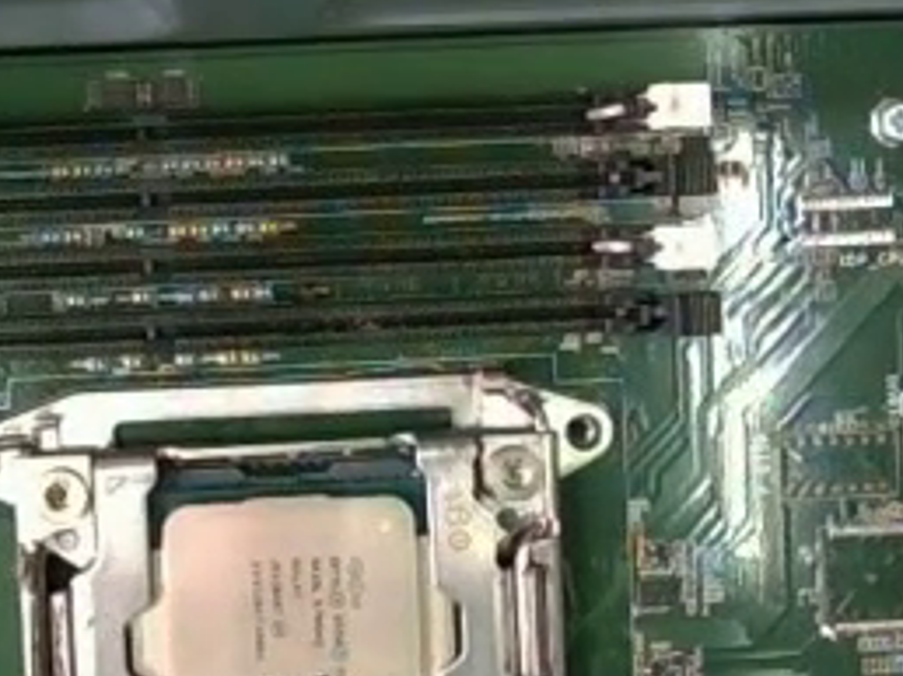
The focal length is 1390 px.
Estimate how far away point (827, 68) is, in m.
0.22
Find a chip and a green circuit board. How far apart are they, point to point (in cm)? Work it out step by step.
Chip: pixel (281, 586), depth: about 20.9 cm
Green circuit board: pixel (852, 488), depth: about 21.9 cm
Offset across the image: about 9.2 cm
Depth offset = 21.9 - 20.9 = 1.0 cm
Total distance = sqrt(offset across the image^2 + depth offset^2) = sqrt(9.2^2 + 1.0^2) = 9.3 cm
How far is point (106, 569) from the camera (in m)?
0.21
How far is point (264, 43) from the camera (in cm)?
20.9
